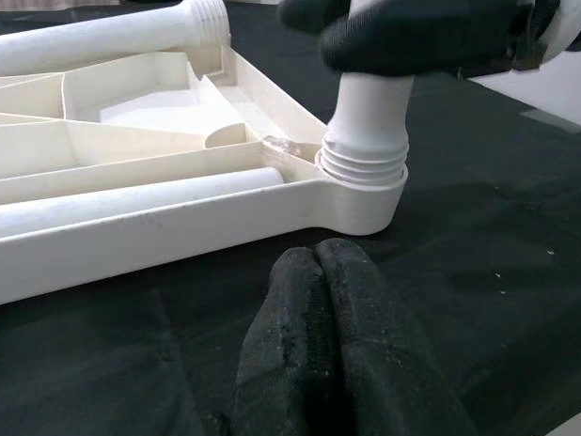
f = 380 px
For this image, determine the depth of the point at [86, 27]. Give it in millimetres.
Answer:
352 millimetres
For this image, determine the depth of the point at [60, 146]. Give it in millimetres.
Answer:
238 millimetres
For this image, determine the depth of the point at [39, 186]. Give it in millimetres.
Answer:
194 millimetres
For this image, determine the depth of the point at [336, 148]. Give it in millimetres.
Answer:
206 millimetres
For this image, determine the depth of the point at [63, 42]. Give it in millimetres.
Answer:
344 millimetres
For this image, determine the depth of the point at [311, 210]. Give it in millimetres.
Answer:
214 millimetres
